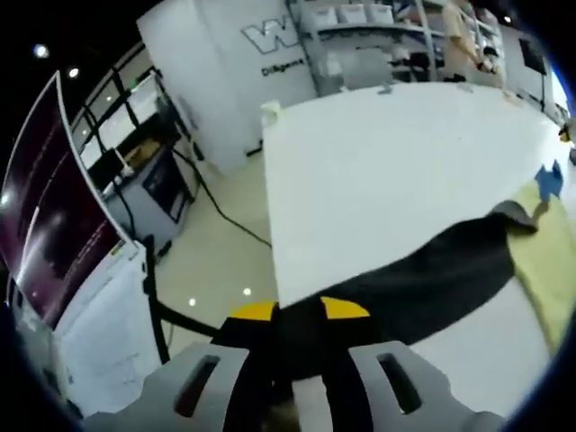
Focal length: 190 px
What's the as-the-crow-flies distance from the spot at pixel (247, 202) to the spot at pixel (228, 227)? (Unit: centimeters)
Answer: About 31.5 cm, straight-line.
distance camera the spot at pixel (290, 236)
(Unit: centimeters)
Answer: 28.4 cm or so.
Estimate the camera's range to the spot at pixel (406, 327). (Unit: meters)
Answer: The camera is 0.147 m from the spot at pixel (406, 327).
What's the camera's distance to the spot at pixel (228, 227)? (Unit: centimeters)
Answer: About 164.1 cm.
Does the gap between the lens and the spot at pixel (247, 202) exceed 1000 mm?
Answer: Yes
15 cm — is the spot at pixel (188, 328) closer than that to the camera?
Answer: No
